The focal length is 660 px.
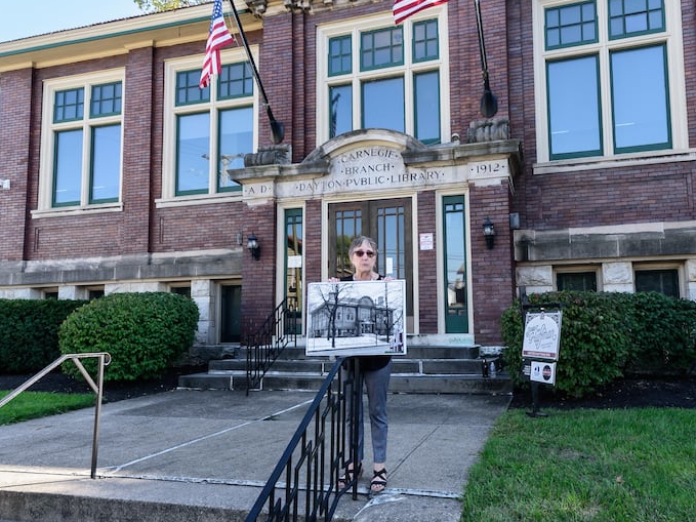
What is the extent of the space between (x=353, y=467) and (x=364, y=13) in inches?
401

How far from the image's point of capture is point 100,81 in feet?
49.6

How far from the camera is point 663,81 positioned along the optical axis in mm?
11057

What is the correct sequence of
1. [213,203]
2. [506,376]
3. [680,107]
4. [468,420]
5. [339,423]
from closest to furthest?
[339,423]
[468,420]
[506,376]
[680,107]
[213,203]

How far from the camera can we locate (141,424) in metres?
7.67

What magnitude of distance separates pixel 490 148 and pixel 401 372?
3842 millimetres

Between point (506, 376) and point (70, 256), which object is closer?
point (506, 376)

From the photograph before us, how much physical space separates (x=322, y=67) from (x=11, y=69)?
26.2 ft

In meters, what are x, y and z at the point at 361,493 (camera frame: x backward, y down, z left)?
(-4.29, 1.50, -0.09)

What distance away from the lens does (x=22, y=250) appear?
15.1 meters

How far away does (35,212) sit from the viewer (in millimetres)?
15089

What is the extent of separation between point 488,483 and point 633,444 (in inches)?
64.1

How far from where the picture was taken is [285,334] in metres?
11.5

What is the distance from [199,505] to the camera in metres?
4.16

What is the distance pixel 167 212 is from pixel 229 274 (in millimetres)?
2114

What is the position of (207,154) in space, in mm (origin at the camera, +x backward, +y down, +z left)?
(-14094, -2268, 2955)

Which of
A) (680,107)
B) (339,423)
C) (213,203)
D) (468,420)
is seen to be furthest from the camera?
(213,203)

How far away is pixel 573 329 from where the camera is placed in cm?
739

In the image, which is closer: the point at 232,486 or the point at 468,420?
the point at 232,486

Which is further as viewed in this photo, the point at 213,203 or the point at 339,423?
the point at 213,203

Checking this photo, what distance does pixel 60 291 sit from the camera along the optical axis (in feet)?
48.0

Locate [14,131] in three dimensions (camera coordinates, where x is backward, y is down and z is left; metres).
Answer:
(-15.45, -2.97, 7.62)

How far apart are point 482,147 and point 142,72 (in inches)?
319
